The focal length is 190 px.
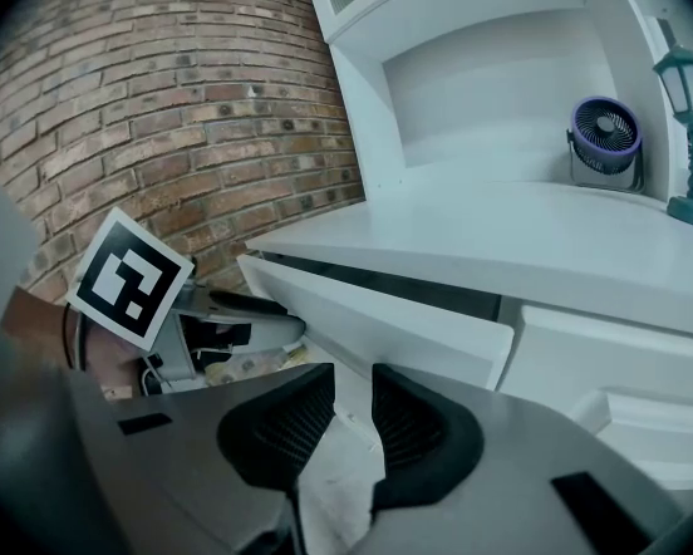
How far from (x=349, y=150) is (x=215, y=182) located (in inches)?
18.55

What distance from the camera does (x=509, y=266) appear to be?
0.202 feet

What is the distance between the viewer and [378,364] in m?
0.100

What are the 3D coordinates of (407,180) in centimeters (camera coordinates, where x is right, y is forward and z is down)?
(21.6, 61.6, -34.8)

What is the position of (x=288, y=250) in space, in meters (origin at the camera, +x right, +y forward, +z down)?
(-0.056, 0.178, -0.026)

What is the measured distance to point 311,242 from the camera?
0.497ft

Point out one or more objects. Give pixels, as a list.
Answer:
- small fan [605, 134]

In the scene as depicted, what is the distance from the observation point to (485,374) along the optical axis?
0.061 m

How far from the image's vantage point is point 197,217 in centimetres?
36.1

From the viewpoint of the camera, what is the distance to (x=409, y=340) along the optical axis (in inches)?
3.32

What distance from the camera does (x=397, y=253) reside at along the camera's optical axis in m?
0.097

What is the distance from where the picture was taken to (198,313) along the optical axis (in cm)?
11.3

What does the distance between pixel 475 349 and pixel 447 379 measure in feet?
0.071

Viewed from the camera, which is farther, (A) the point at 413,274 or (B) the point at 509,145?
(B) the point at 509,145

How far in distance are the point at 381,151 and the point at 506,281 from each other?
0.613m

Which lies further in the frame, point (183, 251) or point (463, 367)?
point (183, 251)

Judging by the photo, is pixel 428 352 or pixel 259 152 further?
pixel 259 152

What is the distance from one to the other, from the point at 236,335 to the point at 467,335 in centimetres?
15.9
